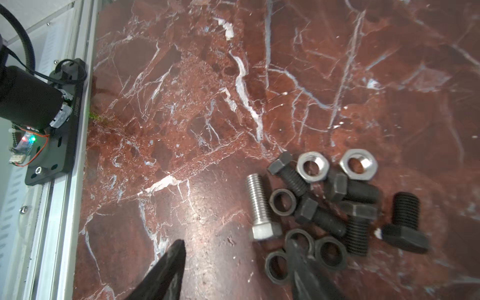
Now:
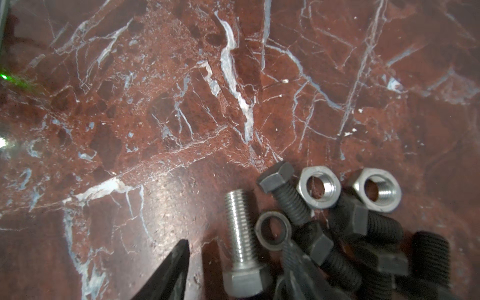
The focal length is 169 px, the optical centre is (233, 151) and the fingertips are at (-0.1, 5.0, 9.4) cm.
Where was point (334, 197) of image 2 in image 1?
[324, 172]
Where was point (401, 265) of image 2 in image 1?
[371, 212]
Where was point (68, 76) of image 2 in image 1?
[133, 111]
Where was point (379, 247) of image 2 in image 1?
[357, 203]
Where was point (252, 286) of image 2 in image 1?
[266, 232]
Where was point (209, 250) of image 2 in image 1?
[237, 219]
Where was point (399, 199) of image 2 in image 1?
[375, 170]
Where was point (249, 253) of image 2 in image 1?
[264, 214]
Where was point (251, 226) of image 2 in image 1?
[265, 198]
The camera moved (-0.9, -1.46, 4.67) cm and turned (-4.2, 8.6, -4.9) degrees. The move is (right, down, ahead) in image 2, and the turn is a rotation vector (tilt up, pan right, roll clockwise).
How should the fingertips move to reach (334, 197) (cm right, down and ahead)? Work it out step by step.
Match in image 1: (324, 172)
Lens distortion: small
Without the rotation = (324, 172) rotated by (4.2, -8.6, 4.9) degrees = (292, 165)
Parallax in x = 292 - 334 = -42 px
Pixels from centre = 292 - 233 = 59 px
Depth = (focal length * move right - pixels from centre * move ahead) / parallax = (169 * (-0.9) - 59 * 4.67) / (-42) = (-152.1 - 275.53) / (-42) = -427.63 / (-42) = 10.2 cm
Right of the camera ≈ 6.1 cm
Down from the camera ≈ 2.6 cm
Offset = (right, down, depth) - fingertips = (6.1, 2.6, 10.2) - (-0.1, 5.0, 9.4) = (6.2, -2.4, 0.8) cm
Between the fingers? no
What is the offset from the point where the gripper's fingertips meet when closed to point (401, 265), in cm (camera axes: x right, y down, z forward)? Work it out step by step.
Match in image 1: (371, 212)
Lens distortion: small
Without the rotation = (371, 212) rotated by (4.2, -8.6, 4.9) degrees = (326, 202)
Parallax in x = 326 - 401 = -75 px
Pixels from centre = 326 - 233 = 93 px
Depth = (focal length * move right - pixels from centre * move ahead) / parallax = (169 * (-0.9) - 93 * 4.67) / (-75) = (-152.1 - 434.31) / (-75) = -586.41 / (-75) = 7.8 cm
Right of the camera ≈ 7.8 cm
Down from the camera ≈ 5.0 cm
Offset = (right, down, depth) - fingertips = (7.8, 5.0, 7.8) - (-0.1, 5.0, 9.4) = (7.9, 0.0, -1.6) cm
Between the fingers? no
